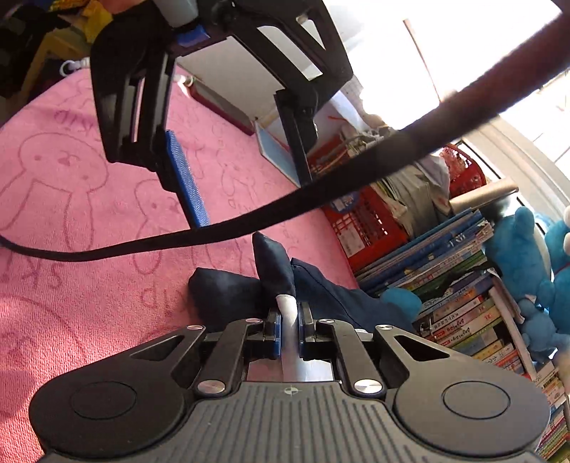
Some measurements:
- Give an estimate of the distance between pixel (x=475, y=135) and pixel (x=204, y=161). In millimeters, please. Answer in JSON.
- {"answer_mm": 837}
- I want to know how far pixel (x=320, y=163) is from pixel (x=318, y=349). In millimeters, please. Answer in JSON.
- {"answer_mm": 628}
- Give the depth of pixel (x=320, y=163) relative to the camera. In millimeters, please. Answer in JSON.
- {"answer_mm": 665}
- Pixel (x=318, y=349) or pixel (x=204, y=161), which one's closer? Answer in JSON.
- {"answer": "pixel (x=318, y=349)"}
